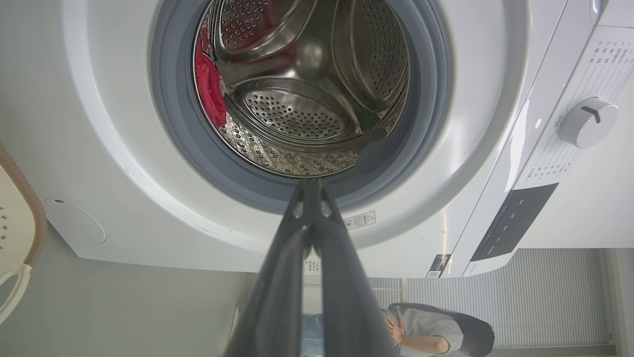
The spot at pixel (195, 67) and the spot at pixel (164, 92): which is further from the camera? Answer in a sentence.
It's the spot at pixel (195, 67).
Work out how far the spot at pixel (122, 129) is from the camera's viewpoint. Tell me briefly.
Roughly 32 cm.
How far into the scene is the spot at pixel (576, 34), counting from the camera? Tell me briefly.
23 cm from the camera.
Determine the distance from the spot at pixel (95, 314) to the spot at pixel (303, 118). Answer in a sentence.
It's about 70 cm.
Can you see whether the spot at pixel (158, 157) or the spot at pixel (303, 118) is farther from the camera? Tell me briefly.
The spot at pixel (303, 118), I'd say.
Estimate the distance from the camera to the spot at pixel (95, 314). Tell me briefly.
54 cm or so.
